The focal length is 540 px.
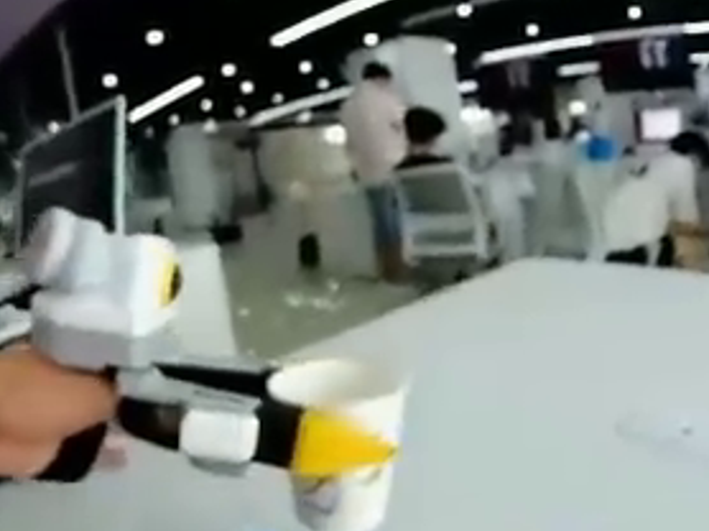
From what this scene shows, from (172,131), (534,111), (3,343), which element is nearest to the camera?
(3,343)

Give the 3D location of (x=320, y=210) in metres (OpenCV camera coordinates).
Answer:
(-0.304, -0.500, 4.927)

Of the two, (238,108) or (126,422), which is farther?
(238,108)

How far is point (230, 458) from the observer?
0.726ft

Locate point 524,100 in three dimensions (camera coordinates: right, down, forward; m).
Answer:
(1.160, -1.092, 3.384)

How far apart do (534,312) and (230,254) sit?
4.469 meters

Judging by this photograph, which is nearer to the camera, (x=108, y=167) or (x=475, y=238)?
(x=108, y=167)

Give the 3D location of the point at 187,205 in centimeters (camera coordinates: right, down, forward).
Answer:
(-154.8, -58.5, 491.3)

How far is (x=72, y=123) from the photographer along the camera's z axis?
71.3 cm

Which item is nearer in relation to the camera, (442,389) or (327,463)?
(327,463)

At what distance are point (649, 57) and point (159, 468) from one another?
126.04 inches

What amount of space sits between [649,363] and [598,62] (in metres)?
2.896

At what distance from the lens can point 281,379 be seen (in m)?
0.290

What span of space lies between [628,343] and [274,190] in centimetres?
459.1

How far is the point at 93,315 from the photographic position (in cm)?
22.6

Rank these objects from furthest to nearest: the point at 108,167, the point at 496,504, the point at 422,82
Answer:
the point at 422,82
the point at 108,167
the point at 496,504

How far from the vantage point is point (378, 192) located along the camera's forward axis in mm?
3525

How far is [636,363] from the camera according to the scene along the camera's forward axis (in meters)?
0.563

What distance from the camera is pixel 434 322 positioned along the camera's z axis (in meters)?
0.807

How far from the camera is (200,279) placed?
2044mm

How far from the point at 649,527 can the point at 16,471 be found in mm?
393

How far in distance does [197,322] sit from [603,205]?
1.804 meters

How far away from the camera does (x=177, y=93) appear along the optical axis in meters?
4.796
